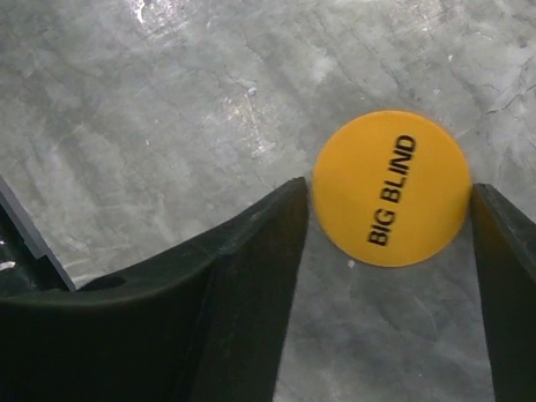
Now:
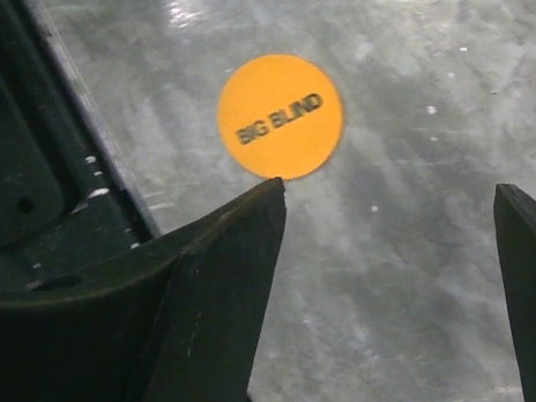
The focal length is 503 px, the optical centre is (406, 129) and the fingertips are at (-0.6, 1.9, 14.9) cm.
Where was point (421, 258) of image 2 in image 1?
[413, 320]
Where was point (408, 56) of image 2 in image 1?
[379, 71]
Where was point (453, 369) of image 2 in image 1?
out of view
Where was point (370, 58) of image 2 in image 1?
[331, 77]
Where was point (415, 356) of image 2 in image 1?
out of view
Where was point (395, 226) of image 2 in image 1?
[379, 284]
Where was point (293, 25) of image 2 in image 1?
[231, 42]
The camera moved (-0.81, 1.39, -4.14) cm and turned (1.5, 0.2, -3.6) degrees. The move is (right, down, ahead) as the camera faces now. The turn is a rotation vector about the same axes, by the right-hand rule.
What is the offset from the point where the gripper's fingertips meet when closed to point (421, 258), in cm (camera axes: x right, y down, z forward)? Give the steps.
Same point in image 1: (413, 320)
Lens distortion: small
With the camera's turn undone = (413, 320) rotated by (-1.5, -0.2, 3.6) degrees = (399, 335)
Disparity in y = 335 - 258 = 77 px
Pixels from centre = 335 - 129 = 206 px
Depth = (focal length * move down - pixels from centre * move ahead) / disparity = (503 * 1.39 - 206 * (-4.14)) / 77 = (699.17 - (-852.84)) / 77 = 1552.01 / 77 = 20.2 cm
Right of the camera = (x - centre x) * depth / focal length = (421 - 406) * 20.2 / 503 = 0.6 cm
Down from the camera = (y - centre y) * depth / focal length = (258 - 129) * 20.2 / 503 = 5.2 cm
Offset = (right, down, depth) - fingertips = (0.6, 5.2, 20.2) - (-0.6, 1.9, 14.9) = (1.2, 3.3, 5.3) cm
Would closing now pinch that exact spot? no
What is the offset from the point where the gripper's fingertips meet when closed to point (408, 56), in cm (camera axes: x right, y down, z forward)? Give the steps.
Same point in image 1: (379, 71)
Lens distortion: small
With the camera's turn undone = (379, 71) rotated by (-1.5, -0.2, 3.6) degrees = (381, 83)
Disparity in x = 381 - 408 = -27 px
Pixels from centre = 381 - 406 = -25 px
Depth = (focal length * move right - pixels from centre * move ahead) / disparity = (503 * (-0.81) - (-25) * (-4.14)) / (-27) = (-407.43 - 103.5) / (-27) = -510.93 / (-27) = 18.9 cm
Right of the camera = (x - centre x) * depth / focal length = (408 - 406) * 18.9 / 503 = 0.1 cm
Down from the camera = (y - centre y) * depth / focal length = (56 - 129) * 18.9 / 503 = -2.7 cm
Offset = (right, down, depth) - fingertips = (0.1, -2.7, 18.9) - (-0.6, 1.9, 14.9) = (0.7, -4.6, 4.0) cm
Would closing now pinch that exact spot? no
